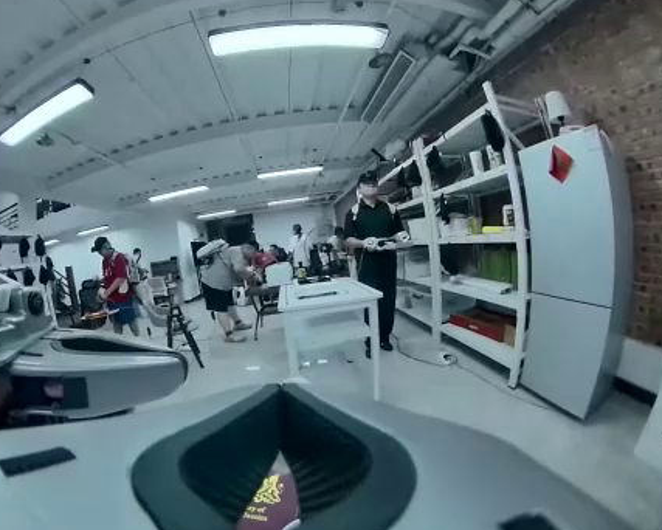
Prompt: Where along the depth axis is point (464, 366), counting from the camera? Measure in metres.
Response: 1.74

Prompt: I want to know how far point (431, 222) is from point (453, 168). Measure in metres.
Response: 0.83

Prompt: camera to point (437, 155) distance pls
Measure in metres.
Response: 1.84

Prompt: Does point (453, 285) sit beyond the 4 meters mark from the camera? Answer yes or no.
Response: no

